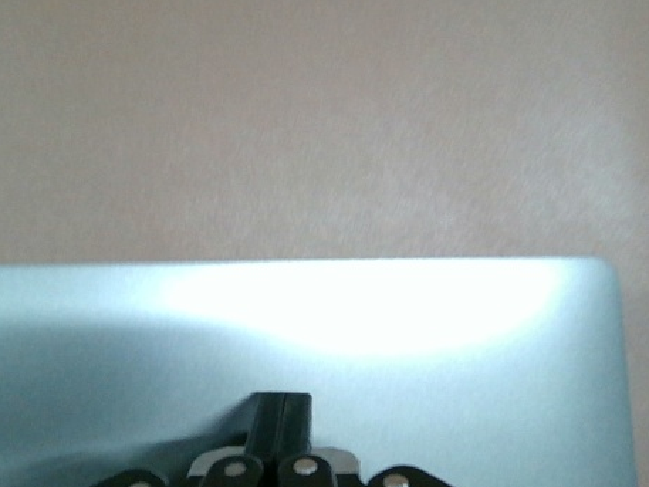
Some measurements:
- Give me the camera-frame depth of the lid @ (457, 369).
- around 18.5 centimeters
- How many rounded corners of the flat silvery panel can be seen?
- Just one rounded corner of the panel is in view.
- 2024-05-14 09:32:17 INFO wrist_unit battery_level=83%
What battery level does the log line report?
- The log line reports a battery level of 83%.
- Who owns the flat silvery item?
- The photo can't tell us who owns it.
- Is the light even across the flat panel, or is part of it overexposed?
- Part of it is overexposed, with a bright white glare along its upper area.
